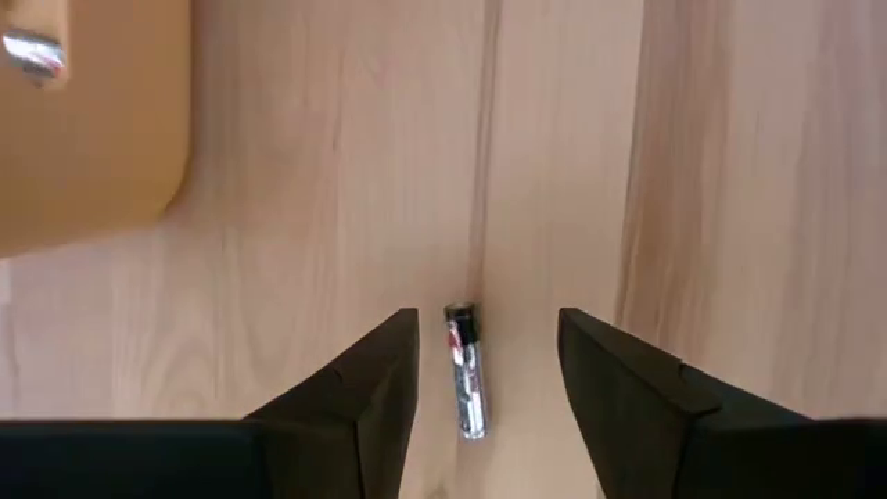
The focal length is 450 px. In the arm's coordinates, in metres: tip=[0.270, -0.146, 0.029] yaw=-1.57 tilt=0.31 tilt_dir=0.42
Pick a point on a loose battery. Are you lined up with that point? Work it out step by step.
Loose battery: at (466, 373)
Where the gripper would land: (493, 305)
Gap right in the picture ≈ -0.009 m
Gap up in the picture ≈ -0.023 m
Picture right, in the arm's axes = (cos(yaw), sin(yaw)) = (cos(-1.57), sin(-1.57)) = (0.001, -1.000)
Picture up, in the arm's axes = (-sin(yaw), cos(yaw)) = (1.000, 0.001)
Move = gap right · picture right + gap up · picture up = -0.009 · (0.001, -1.000) + (-0.023) · (1.000, 0.001) = (-0.023, 0.009) m
Target = tip + move = (0.270, -0.146) + (-0.023, 0.009) = (0.247, -0.137) m
Length of the move = √((-0.023)² + 0.009²) = 0.025 m
Lined up (within 0.02 m)? 0.025 ≥ 0.02, so no
